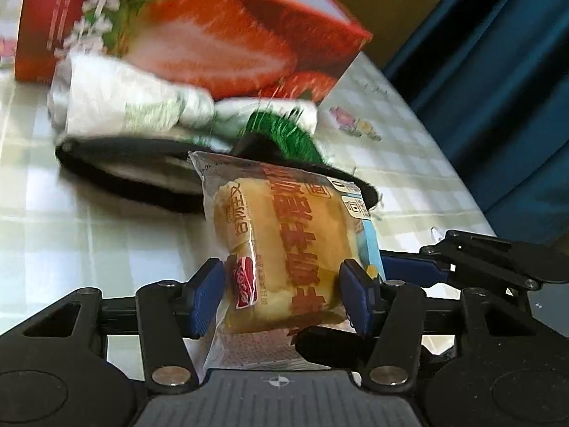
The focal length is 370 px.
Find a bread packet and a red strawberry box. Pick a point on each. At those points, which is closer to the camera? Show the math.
Bread packet: pixel (285, 228), depth ≈ 14.6 cm
Red strawberry box: pixel (219, 31), depth ≈ 27.1 cm
Compare the depths: 14.6 < 27.1
Closer: bread packet
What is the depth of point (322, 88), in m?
0.363
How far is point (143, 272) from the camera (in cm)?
20.1
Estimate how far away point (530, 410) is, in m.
0.042
